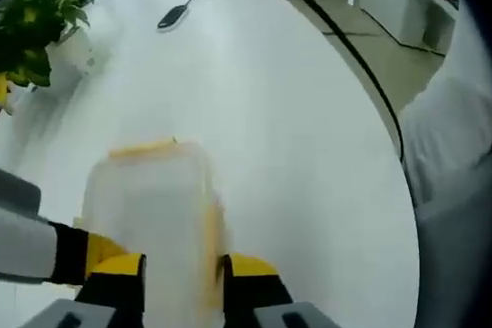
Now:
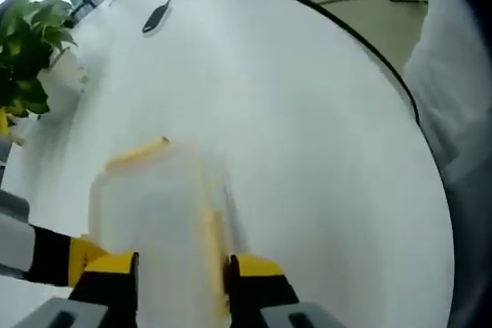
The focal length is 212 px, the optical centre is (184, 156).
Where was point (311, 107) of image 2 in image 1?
[310, 133]
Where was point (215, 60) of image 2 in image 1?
[227, 71]
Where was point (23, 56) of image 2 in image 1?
[36, 25]
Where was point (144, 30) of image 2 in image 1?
[159, 25]
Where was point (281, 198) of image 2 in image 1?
[273, 210]
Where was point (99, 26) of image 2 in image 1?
[110, 11]
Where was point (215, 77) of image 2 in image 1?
[225, 87]
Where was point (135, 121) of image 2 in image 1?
[139, 113]
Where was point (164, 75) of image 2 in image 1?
[174, 74]
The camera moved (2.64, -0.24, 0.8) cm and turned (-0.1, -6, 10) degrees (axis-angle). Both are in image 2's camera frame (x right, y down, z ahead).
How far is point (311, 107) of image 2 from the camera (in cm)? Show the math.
In image 1: (310, 133)
Lens distortion: too large to triangulate
Estimated depth ≈ 17.9 cm
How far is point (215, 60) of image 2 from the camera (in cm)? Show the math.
In image 1: (227, 71)
Lens distortion: too large to triangulate
Estimated depth ≈ 27.3 cm
